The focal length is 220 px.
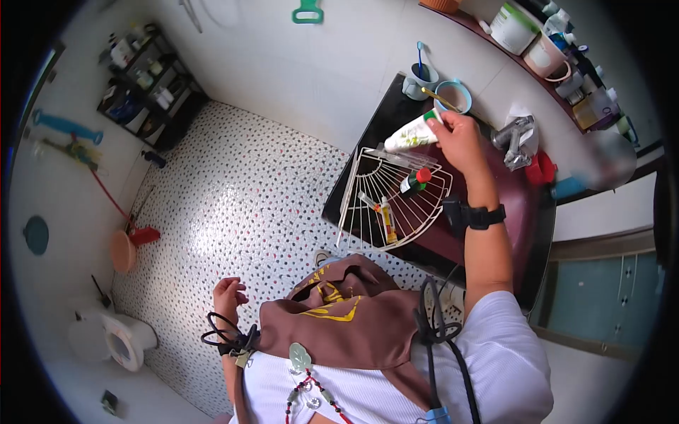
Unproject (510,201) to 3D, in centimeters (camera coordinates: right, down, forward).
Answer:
(58.0, -4.3, 57.0)

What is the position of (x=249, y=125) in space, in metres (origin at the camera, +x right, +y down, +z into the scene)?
(-0.629, -0.616, 1.323)

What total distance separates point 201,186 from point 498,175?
1.611 metres

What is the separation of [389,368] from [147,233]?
1792mm

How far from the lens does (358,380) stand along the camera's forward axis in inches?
5.96

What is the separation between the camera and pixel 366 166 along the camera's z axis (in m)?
0.506

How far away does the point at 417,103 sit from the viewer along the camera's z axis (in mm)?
566

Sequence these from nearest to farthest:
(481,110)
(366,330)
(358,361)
(358,361) → (366,330) → (481,110)

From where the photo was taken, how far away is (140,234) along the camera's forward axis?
44.60 inches

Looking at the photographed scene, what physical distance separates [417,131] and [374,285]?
0.309m

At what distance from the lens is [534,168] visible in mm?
475

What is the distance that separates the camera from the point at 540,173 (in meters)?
0.458

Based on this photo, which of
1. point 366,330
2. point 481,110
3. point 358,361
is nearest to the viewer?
point 358,361

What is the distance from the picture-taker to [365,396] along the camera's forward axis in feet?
0.442

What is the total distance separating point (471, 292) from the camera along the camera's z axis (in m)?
0.300

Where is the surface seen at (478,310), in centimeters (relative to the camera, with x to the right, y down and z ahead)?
(18.0, 12.6, 22.0)

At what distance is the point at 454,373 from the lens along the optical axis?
0.439 ft

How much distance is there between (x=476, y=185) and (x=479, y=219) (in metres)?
0.053

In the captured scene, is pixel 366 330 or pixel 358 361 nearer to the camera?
pixel 358 361

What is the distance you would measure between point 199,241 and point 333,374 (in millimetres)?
1370

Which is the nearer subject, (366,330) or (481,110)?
(366,330)

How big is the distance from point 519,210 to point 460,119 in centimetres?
54.2
